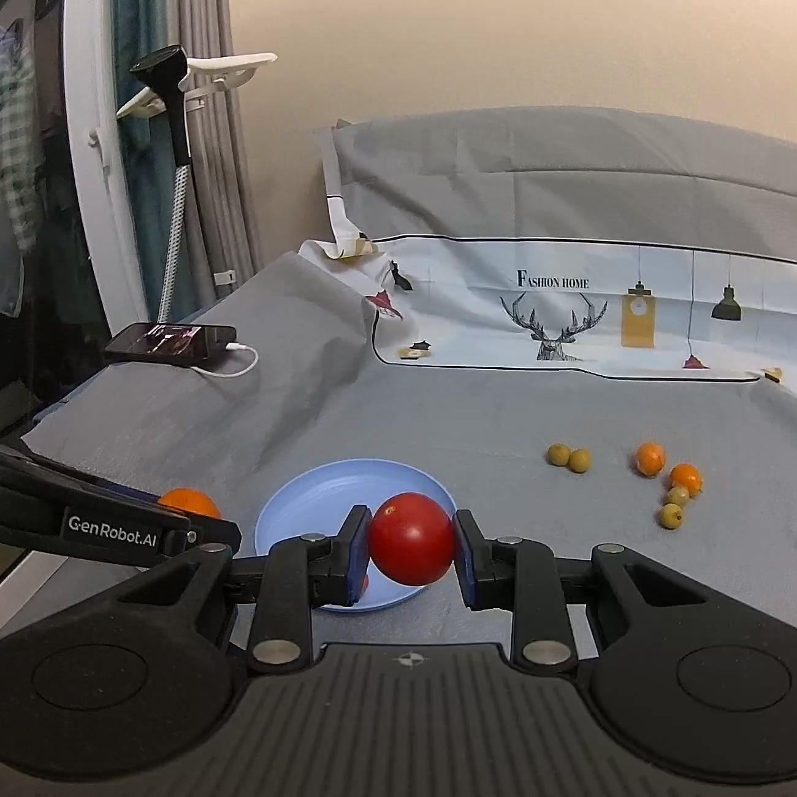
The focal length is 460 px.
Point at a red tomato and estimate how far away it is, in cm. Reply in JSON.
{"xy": [411, 537], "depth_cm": 12.4}
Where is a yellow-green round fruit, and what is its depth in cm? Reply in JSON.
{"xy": [558, 455], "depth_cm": 52.4}
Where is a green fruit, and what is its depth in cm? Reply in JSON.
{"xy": [670, 515], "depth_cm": 41.3}
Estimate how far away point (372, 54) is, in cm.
79.5
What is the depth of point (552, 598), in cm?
7.3
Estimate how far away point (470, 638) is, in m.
0.346
